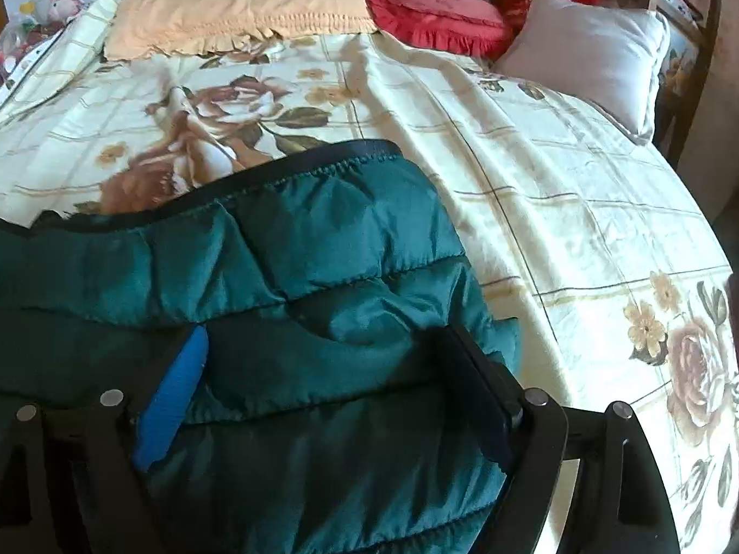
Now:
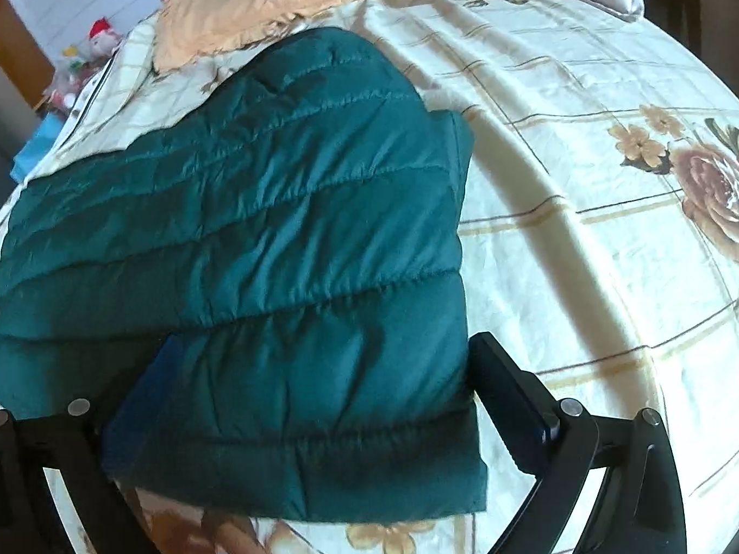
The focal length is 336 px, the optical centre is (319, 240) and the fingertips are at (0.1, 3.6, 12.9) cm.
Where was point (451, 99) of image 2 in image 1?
[487, 259]
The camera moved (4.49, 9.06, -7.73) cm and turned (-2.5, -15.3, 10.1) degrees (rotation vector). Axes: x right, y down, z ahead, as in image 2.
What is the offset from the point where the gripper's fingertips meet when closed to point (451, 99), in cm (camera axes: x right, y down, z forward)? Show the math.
Match in image 1: (487, 259)
Lens distortion: large, but it has little effect on this depth
Without the rotation = (487, 259) rotated by (2.5, 15.3, -10.1) degrees = (619, 202)
Shift in x = 619 - 451 = 168 px
Pixels from centre = 619 - 319 = 300 px
Depth = (focal length * move right - pixels from centre * move ahead) / shift = (336 * 4.49 - 300 * (-7.73)) / 168 = (1508.64 - (-2319)) / 168 = 3827.64 / 168 = 22.8 cm
Right of the camera ≈ 10.1 cm
Down from the camera ≈ -10.9 cm
Offset = (right, down, depth) - fingertips = (10.1, -10.9, 22.8) - (0.1, 3.6, 12.9) = (10.0, -14.5, 9.9) cm
Is that point where the fingertips would close? no
